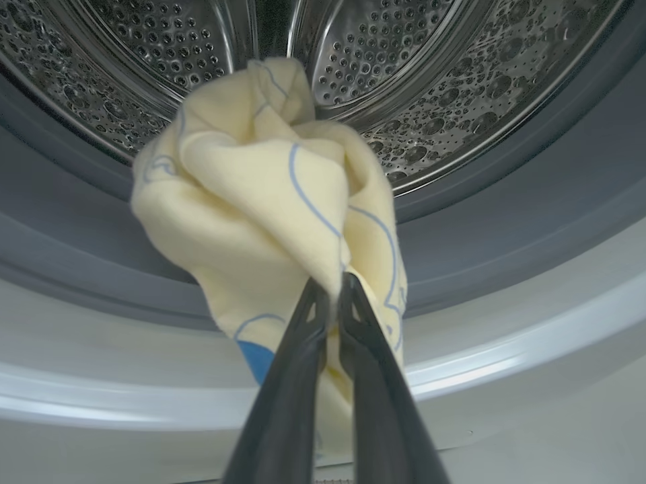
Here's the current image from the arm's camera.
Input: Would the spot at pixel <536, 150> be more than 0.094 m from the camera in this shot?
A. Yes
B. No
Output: A
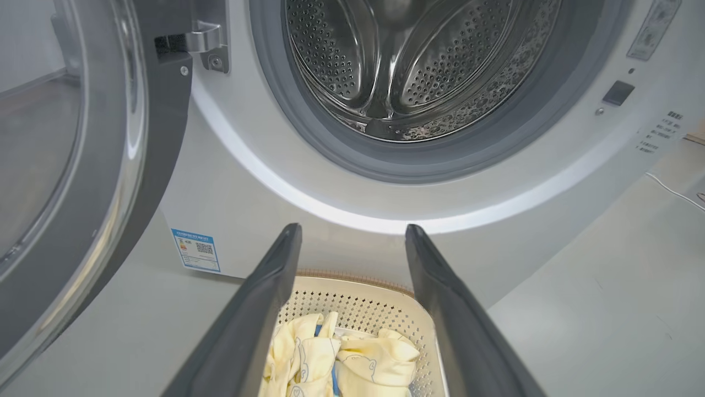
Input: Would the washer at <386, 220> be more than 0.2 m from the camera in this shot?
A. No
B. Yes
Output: B
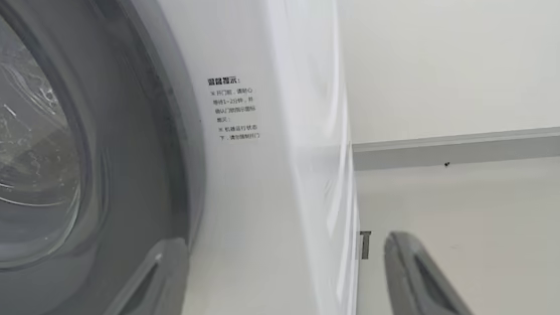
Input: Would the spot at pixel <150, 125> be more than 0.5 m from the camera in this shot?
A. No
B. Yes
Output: A
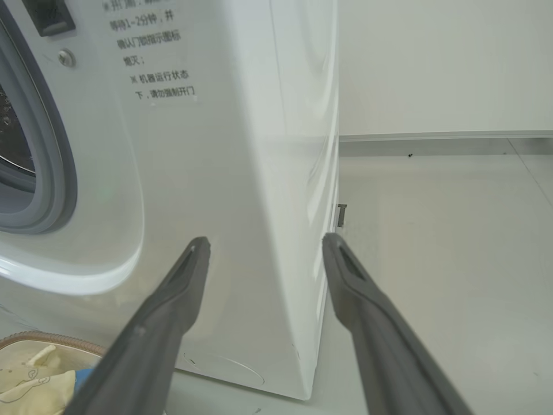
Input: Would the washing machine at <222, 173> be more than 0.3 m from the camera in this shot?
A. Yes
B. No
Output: B
